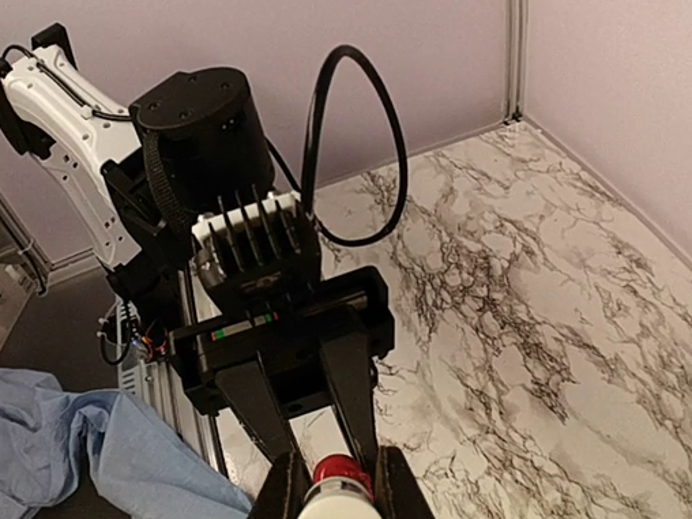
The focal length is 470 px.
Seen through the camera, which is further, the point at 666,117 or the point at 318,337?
the point at 666,117

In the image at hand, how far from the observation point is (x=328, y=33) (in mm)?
719

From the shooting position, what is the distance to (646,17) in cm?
52.3

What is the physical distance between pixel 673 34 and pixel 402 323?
56.3 centimetres

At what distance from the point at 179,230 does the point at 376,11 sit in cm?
67.9

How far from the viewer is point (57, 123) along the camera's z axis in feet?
1.007

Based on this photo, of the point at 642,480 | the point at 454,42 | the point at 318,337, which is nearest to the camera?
the point at 318,337

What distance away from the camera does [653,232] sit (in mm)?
646

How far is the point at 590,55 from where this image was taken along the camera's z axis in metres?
0.676

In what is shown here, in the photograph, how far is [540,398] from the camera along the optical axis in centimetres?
51.2

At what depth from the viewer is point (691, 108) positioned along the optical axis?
51.7 centimetres

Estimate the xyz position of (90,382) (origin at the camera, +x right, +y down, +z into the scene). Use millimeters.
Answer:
(-379, 188, 616)

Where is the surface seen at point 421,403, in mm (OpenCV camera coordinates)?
(89, 171, 535)

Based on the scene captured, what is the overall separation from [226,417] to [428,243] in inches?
15.07

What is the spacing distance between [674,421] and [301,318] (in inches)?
20.28

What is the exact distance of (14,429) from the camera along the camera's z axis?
1.699ft

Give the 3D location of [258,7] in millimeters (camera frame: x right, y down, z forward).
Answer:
(-135, -390, 648)

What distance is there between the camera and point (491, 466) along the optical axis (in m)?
0.469

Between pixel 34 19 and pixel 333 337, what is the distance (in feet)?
2.224

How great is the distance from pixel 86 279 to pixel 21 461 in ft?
1.198

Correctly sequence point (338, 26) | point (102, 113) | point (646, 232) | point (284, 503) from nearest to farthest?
point (284, 503) < point (102, 113) < point (646, 232) < point (338, 26)

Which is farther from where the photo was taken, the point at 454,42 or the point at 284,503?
the point at 454,42
